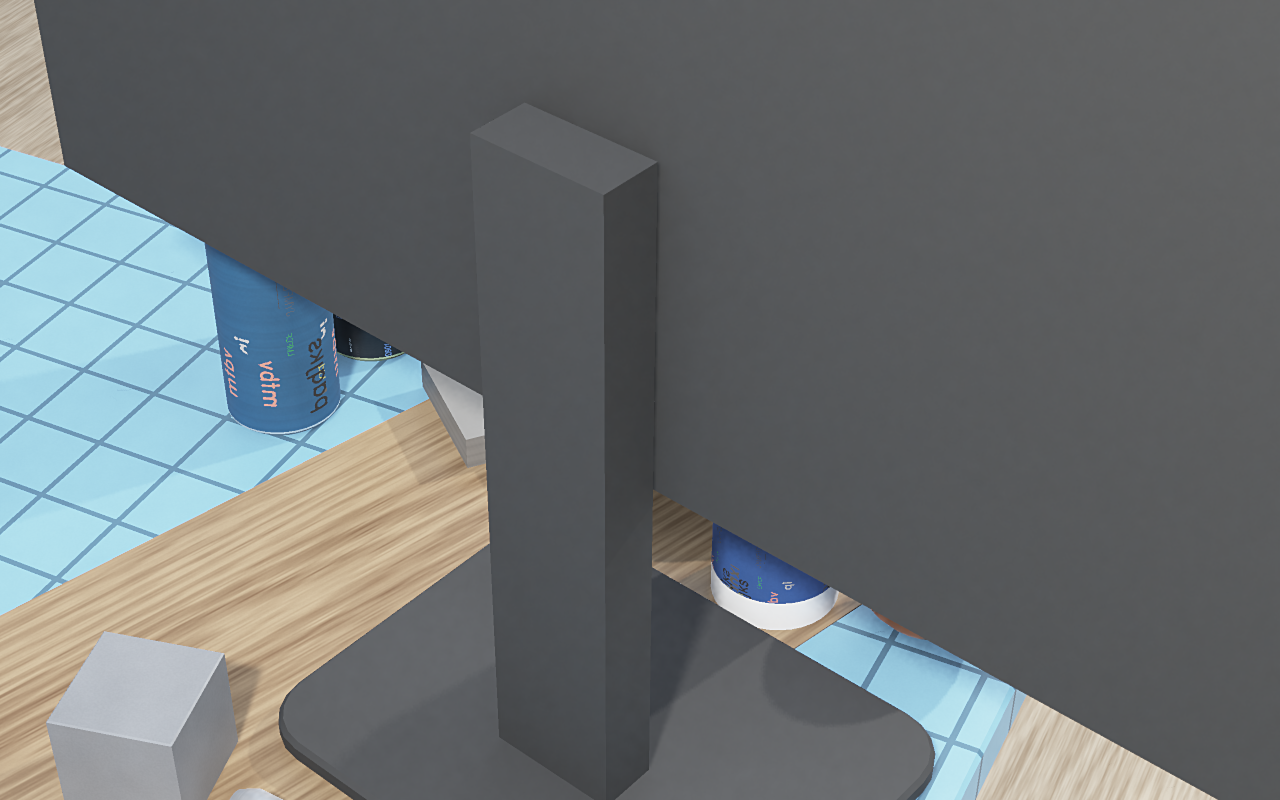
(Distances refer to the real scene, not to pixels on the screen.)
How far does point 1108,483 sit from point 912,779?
9.92 inches

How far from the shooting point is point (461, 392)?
0.984 metres

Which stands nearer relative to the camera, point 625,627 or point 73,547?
point 625,627

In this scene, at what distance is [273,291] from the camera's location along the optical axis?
36.66 inches

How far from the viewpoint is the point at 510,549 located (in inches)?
29.62

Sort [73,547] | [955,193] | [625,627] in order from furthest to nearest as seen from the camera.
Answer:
[73,547]
[625,627]
[955,193]

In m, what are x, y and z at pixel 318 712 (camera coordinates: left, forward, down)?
(0.126, 0.830, 0.123)

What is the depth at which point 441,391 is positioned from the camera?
984mm

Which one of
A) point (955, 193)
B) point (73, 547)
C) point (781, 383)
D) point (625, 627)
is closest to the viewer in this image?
point (955, 193)

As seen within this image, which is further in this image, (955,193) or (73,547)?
(73,547)

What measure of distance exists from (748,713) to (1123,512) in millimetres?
277

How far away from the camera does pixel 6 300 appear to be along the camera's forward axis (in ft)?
3.510

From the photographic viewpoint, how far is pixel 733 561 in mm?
870

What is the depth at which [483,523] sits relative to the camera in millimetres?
936

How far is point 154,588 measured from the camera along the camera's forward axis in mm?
901

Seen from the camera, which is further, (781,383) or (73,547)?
(73,547)

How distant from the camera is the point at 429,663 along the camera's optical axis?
852mm

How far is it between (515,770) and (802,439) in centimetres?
21.8

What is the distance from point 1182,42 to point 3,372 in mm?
682

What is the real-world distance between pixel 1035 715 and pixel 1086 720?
1294mm

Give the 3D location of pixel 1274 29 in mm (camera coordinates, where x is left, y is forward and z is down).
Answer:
(-146, 486, -85)

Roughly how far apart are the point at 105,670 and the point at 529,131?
0.283 meters

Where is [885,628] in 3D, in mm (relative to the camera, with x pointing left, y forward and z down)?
(-103, 886, 96)
